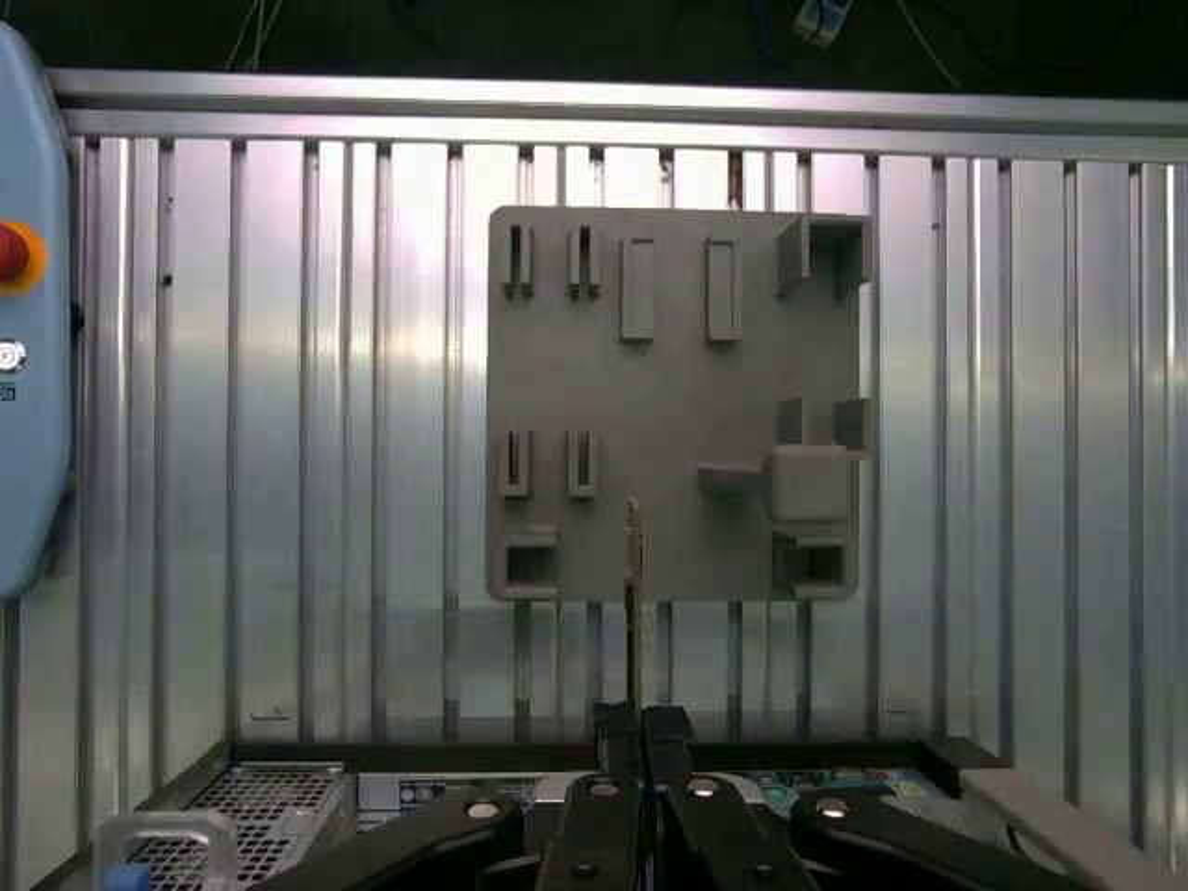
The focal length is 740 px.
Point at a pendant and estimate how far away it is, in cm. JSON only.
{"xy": [28, 335], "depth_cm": 36.6}
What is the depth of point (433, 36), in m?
1.236
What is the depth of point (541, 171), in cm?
41.4
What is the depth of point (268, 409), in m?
0.404
